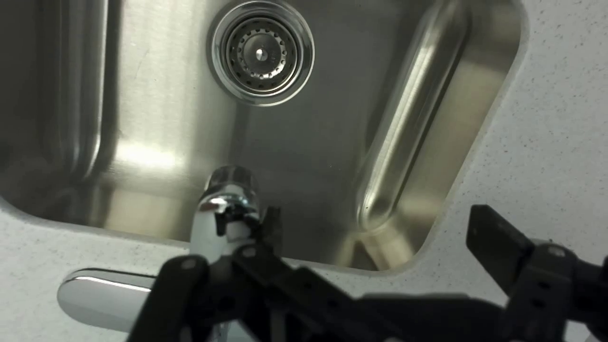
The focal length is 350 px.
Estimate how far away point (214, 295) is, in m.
0.111
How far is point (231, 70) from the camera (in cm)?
40.5
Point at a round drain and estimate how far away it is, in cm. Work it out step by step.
Position in the image: (262, 50)
Endpoints: (212, 53), (313, 53)
Span in pixels = 313 - 212 = 101 px
True span ~ 11.5 cm
Depth = focal length * true span / span in pixels = 350 * 11.5 / 101 = 39.9 cm
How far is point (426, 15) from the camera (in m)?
0.382
